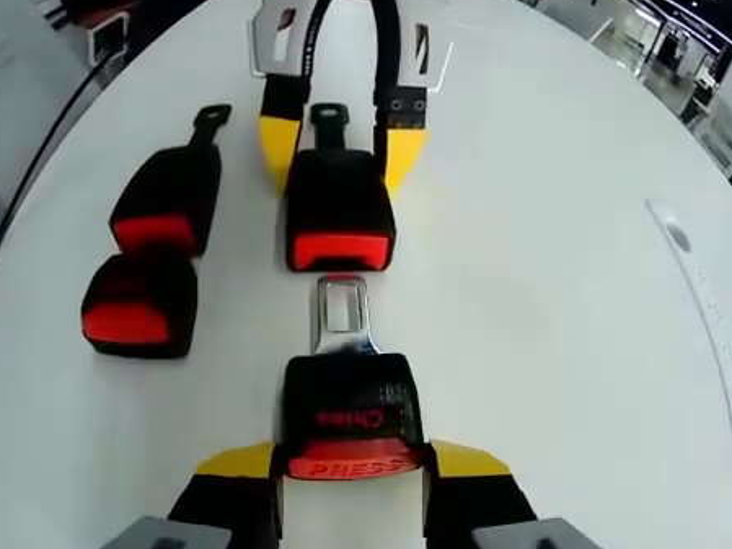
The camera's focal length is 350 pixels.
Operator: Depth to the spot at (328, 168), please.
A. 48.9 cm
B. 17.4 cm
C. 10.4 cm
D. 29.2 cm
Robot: B
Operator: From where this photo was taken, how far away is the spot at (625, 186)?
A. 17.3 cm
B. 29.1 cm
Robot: B
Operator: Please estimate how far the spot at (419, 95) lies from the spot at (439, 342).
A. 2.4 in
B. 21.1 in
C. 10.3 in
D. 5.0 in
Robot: D
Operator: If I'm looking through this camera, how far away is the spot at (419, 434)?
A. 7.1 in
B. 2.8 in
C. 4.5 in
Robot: C
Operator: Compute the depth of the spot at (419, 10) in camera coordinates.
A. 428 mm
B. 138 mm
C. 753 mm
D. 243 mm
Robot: B
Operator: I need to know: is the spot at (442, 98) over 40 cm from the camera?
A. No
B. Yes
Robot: A
